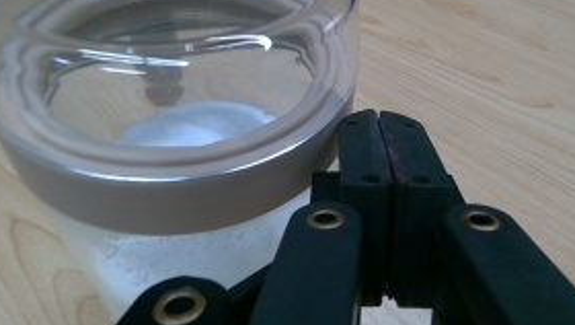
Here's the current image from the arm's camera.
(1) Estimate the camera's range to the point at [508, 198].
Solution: roughly 19.2 centimetres
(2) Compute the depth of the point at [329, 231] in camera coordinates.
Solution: roughly 7.0 centimetres
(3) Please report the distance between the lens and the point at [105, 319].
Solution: roughly 15.7 centimetres
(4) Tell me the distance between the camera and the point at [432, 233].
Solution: roughly 7.6 centimetres
